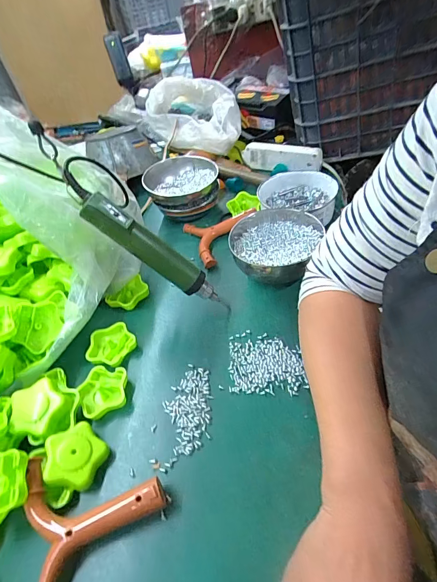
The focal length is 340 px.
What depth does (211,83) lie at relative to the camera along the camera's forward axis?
2.332 ft

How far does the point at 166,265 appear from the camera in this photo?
46.2 centimetres

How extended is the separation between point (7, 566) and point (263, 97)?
85.5 centimetres

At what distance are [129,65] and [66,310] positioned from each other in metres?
0.65

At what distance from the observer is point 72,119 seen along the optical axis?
1.35 meters

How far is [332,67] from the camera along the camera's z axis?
0.56 metres

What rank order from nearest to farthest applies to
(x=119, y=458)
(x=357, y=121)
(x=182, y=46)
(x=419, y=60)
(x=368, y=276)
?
1. (x=368, y=276)
2. (x=119, y=458)
3. (x=419, y=60)
4. (x=357, y=121)
5. (x=182, y=46)

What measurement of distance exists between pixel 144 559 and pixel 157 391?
0.17 m

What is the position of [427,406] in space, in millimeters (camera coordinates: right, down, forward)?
(132, 73, 214)

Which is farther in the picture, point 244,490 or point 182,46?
point 182,46

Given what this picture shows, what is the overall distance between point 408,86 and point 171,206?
0.44m

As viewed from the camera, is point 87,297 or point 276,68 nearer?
point 87,297

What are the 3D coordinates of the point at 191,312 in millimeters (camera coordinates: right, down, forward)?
(-42, 33, 520)

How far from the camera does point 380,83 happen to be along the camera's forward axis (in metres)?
0.55

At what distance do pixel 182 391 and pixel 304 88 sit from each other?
54.1 cm

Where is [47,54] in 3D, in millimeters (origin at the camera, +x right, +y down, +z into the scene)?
(-543, -754, 1075)

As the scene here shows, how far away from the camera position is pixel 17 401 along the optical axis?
389mm

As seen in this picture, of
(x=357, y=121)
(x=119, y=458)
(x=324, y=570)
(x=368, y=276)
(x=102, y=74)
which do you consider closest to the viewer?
(x=324, y=570)

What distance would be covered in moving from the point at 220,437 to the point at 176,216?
0.41m

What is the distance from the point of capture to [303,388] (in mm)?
407

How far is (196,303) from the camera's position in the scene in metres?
0.53

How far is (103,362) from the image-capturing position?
45.7 centimetres

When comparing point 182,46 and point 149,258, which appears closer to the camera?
point 149,258
